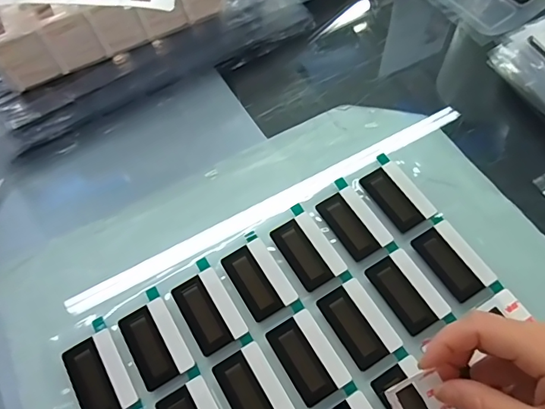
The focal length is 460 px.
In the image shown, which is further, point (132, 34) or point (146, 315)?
point (132, 34)

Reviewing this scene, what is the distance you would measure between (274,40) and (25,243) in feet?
0.893

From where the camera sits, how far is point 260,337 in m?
0.309

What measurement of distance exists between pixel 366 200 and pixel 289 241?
67 mm

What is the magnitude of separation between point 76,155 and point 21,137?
0.141 ft

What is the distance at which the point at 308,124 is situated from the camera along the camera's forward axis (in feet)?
1.282

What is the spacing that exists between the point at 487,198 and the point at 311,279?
15.2 centimetres

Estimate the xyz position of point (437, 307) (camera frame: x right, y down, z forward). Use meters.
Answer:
(0.112, 0.069, 0.311)

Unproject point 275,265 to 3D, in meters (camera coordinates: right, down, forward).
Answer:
(0.002, 0.044, 0.330)

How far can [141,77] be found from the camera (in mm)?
396

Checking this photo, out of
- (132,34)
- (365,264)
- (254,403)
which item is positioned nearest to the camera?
(254,403)

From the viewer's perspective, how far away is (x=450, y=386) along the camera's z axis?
0.264m

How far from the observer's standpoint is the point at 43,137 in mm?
371

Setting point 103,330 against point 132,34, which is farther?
point 132,34

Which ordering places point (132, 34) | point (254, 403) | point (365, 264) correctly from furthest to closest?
point (132, 34)
point (365, 264)
point (254, 403)

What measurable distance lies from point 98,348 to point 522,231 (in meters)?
0.314

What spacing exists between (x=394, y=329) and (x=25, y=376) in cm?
25.0

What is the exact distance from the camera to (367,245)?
333 mm

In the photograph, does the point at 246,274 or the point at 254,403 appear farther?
the point at 246,274

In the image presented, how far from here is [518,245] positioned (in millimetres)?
340

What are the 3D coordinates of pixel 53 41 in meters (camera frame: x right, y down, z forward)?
(-0.161, -0.120, 0.338)

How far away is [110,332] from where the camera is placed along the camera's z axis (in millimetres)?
315

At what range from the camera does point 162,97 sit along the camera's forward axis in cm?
40.6
